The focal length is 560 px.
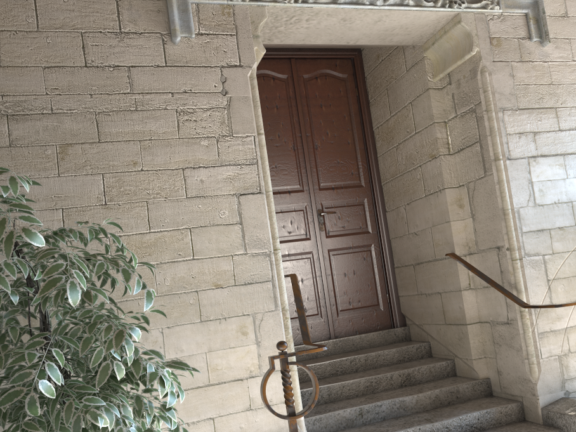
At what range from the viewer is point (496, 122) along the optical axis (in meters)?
3.07

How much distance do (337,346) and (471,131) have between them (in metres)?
1.63

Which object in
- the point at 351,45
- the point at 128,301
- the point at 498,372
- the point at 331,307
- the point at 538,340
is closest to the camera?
the point at 128,301

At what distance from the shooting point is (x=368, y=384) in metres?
3.25

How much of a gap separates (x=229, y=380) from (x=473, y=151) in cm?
188

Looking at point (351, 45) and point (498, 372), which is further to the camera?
point (351, 45)

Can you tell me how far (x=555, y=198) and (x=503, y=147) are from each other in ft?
1.37

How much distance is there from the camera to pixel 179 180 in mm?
2495

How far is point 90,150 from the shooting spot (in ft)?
7.89

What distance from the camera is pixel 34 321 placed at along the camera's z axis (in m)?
2.23

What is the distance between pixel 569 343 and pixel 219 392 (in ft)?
6.26

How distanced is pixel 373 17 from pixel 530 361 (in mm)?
1994

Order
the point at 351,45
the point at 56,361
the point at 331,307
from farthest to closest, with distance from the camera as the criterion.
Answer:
the point at 331,307 > the point at 351,45 > the point at 56,361

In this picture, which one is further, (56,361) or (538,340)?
(538,340)

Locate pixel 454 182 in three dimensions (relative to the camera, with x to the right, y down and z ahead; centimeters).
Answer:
(100, -20, 338)

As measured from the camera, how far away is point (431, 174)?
349cm

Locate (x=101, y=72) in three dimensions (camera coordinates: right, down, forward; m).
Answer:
(-0.80, -0.62, 2.48)

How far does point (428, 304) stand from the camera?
363 centimetres

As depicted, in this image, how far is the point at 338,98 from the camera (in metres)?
4.16

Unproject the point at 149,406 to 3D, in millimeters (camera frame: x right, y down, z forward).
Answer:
(-418, 575, 1666)

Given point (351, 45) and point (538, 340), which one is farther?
point (351, 45)

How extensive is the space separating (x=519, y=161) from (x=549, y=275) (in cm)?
64

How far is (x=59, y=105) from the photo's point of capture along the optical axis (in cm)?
240
